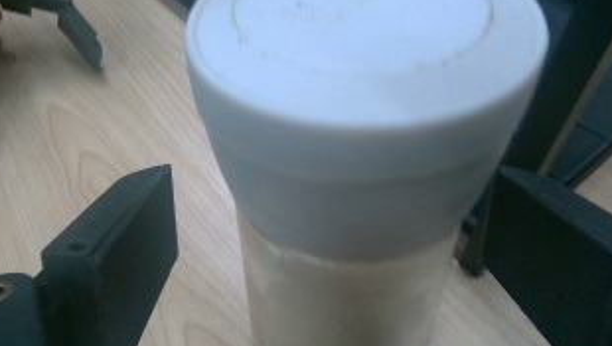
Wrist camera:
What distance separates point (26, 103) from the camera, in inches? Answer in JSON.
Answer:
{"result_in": 9.1}
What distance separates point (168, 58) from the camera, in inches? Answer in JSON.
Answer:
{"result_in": 9.9}
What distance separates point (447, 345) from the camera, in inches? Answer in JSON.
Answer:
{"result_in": 5.7}
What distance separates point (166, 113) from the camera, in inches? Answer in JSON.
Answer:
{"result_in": 8.6}
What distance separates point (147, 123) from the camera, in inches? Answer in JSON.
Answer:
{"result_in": 8.4}
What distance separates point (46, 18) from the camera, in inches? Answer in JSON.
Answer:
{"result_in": 11.6}
